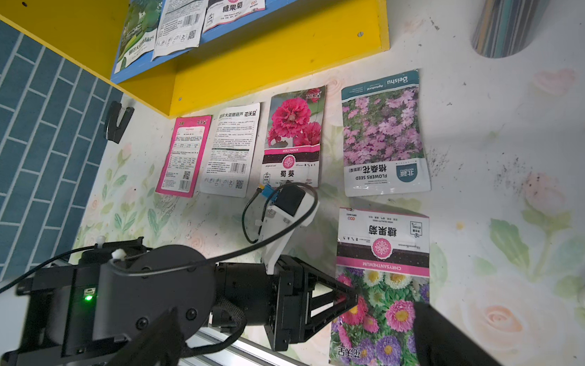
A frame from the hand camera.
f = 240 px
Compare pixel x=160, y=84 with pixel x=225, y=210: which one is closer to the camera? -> Should be pixel x=225, y=210.
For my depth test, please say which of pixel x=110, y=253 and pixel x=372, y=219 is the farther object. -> The more distant is pixel x=372, y=219.
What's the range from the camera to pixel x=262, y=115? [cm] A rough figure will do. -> Approximately 46 cm.
